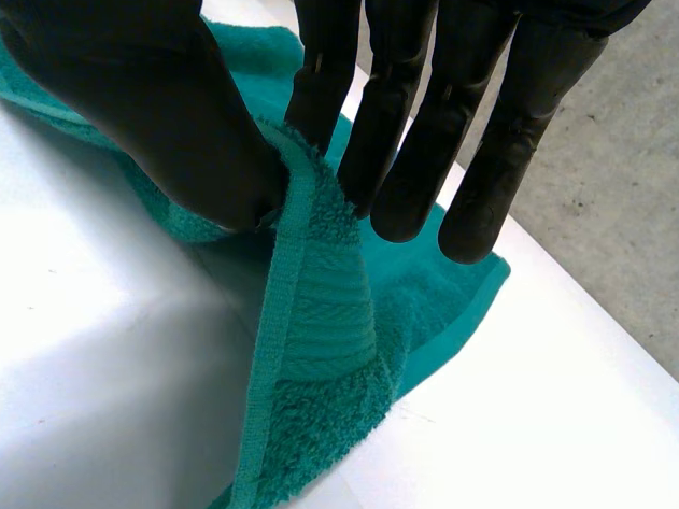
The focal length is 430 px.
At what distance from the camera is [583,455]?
0.293 meters

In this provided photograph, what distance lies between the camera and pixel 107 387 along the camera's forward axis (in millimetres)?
153

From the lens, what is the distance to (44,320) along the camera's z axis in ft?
0.509

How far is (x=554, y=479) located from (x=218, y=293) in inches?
9.03

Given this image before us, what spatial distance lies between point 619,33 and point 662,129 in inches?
5.30

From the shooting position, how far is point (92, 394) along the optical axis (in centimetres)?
14.8

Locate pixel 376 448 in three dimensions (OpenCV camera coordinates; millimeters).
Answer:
(17, 91, 199)

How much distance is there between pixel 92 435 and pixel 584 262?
628 millimetres

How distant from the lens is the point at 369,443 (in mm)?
199

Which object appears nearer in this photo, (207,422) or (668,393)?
(207,422)

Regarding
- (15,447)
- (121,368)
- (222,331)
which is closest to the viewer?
(15,447)

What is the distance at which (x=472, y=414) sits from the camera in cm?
25.6

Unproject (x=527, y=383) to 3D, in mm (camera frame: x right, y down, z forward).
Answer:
(140, 96, 316)

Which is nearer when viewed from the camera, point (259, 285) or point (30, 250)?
point (30, 250)

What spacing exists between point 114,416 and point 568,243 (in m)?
0.617

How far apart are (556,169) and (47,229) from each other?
61.6 centimetres

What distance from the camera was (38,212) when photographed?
18.2 cm

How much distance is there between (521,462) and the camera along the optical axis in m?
0.250

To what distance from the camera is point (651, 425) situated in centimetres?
39.4

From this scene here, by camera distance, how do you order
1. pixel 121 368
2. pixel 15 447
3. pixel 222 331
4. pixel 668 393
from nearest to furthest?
pixel 15 447, pixel 121 368, pixel 222 331, pixel 668 393

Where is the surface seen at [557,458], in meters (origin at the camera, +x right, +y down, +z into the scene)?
(0.141, 0.132, 0.273)

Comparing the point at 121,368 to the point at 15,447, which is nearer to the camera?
the point at 15,447

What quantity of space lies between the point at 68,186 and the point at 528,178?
1.954ft
